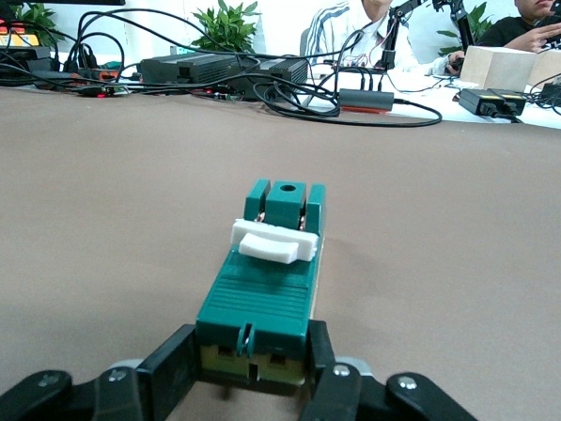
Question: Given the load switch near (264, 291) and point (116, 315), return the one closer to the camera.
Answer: load switch near (264, 291)

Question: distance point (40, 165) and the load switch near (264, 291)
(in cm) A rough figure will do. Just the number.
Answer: 31

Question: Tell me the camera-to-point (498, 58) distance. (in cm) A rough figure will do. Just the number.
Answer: 85

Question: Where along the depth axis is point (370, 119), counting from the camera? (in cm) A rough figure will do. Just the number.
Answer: 55

